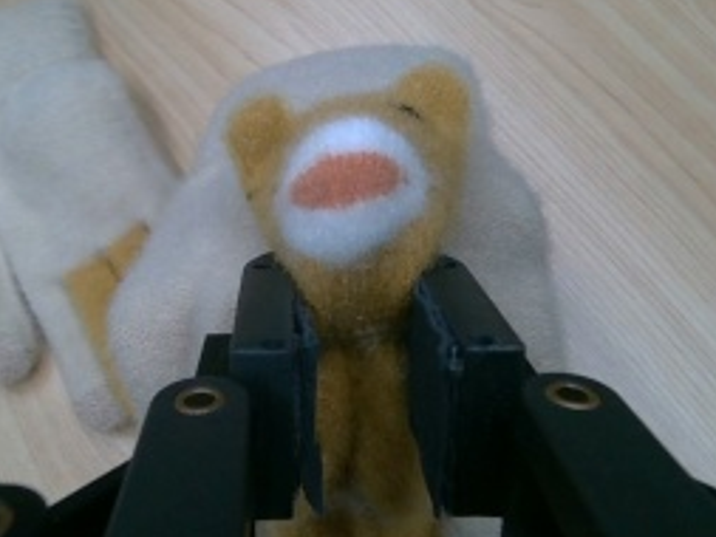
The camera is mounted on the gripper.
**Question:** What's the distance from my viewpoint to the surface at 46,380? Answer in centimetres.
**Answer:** 21.4cm

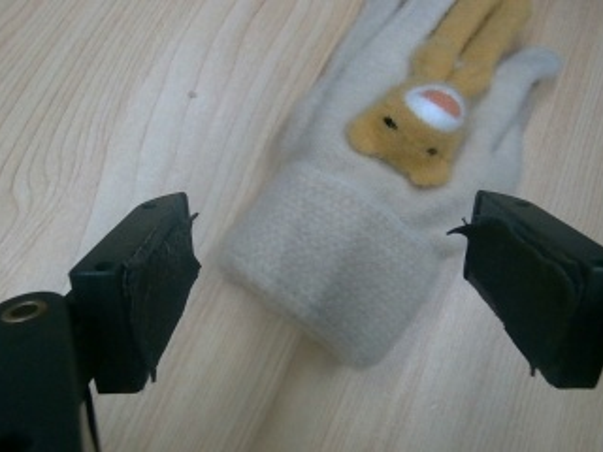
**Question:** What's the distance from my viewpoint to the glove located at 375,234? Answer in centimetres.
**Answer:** 15.1cm

